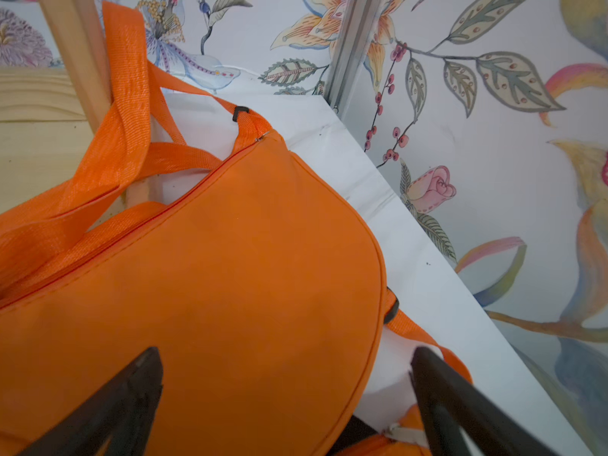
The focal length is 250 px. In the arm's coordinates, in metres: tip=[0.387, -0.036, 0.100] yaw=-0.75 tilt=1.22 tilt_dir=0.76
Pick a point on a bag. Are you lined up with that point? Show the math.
Bag: at (239, 277)
Where the gripper would land if it went straight down: (270, 397)
Error right in the image ≈ -0.025 m
Error up in the image ≈ 0.062 m
Image right, in the arm's axes = (cos(yaw), sin(yaw)) = (cos(-0.75), sin(-0.75)) = (0.732, -0.682)
Image up, in the arm's axes = (-sin(yaw), cos(yaw)) = (0.682, 0.732)
Move = error right · image right + error up · image up = -0.025 · (0.732, -0.682) + 0.062 · (0.682, 0.732) = (0.024, 0.062) m
Goal = tip + move = (0.387, -0.036) + (0.024, 0.062) = (0.411, 0.026) m
Distance to move = √(0.024² + 0.062²) = 0.066 m
Lined up (within 0.02 m)? 0.066 ≥ 0.02, so no
